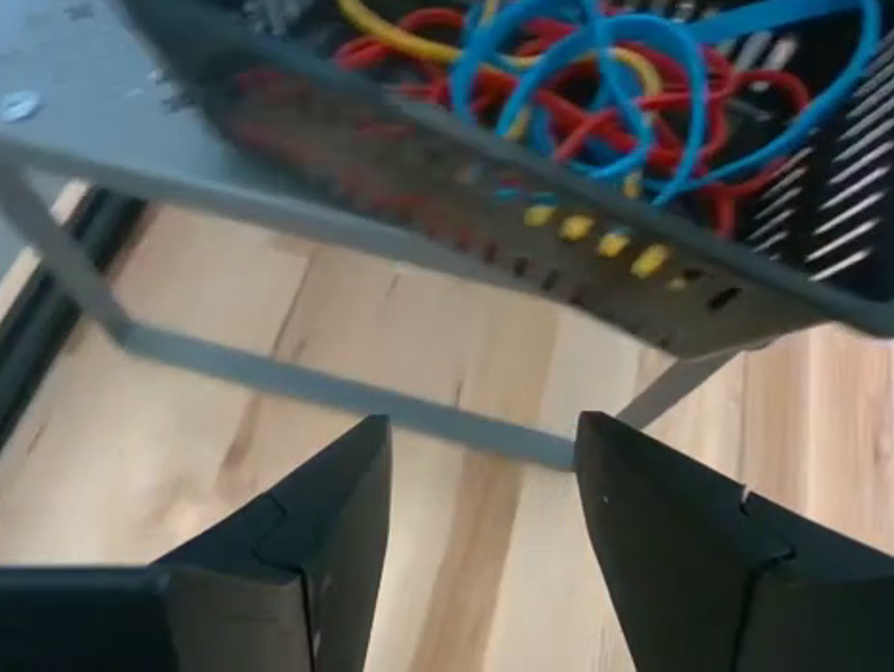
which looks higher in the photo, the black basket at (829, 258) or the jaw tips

the black basket at (829, 258)

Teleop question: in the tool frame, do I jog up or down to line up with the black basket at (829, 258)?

up

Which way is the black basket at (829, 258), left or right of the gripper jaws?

right

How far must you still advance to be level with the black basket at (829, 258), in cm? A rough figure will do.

3 centimeters

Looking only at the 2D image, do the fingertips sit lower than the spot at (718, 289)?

yes

